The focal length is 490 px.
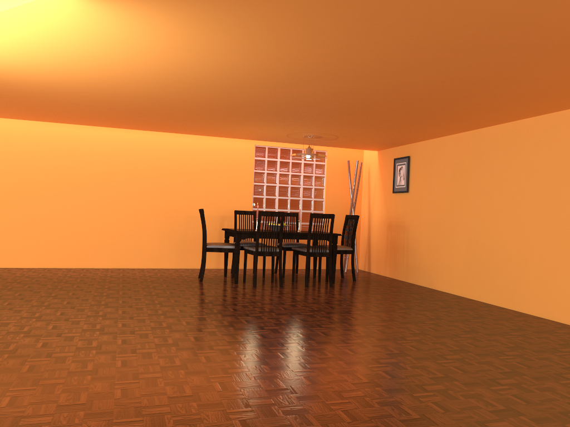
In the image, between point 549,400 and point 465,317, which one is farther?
point 465,317

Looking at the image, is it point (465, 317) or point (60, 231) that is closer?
point (465, 317)

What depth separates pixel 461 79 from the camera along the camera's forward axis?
10.6 feet

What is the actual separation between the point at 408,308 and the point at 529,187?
1498 mm

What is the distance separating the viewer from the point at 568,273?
154 inches

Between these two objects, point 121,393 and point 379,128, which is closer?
point 121,393

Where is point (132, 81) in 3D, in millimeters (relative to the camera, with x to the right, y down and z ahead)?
(-1124, -976, 3646)

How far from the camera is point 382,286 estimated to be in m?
5.60

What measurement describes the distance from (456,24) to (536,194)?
8.00ft

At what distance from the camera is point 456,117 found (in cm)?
443

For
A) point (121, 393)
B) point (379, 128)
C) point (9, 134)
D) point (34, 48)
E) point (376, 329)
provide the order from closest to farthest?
point (121, 393) < point (34, 48) < point (376, 329) < point (379, 128) < point (9, 134)

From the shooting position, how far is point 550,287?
406 cm

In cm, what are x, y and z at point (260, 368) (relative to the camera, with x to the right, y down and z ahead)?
(-12, 78, 248)

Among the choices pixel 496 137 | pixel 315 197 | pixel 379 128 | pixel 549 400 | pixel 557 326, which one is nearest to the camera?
pixel 549 400

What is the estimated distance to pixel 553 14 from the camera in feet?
7.15

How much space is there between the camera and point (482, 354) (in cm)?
291

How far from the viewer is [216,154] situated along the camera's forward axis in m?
6.65

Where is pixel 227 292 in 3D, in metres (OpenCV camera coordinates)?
(-0.55, 0.76, 4.78)

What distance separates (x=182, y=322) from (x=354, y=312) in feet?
4.62

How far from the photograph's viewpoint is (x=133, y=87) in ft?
12.6

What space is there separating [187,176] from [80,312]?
10.4 feet

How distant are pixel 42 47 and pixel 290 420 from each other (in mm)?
2536

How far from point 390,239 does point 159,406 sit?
4.94m
